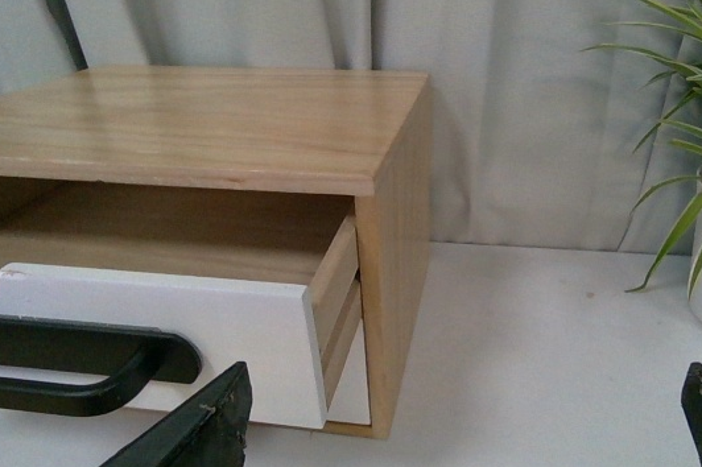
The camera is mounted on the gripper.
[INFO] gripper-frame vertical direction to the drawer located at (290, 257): down
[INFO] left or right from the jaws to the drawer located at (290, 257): left
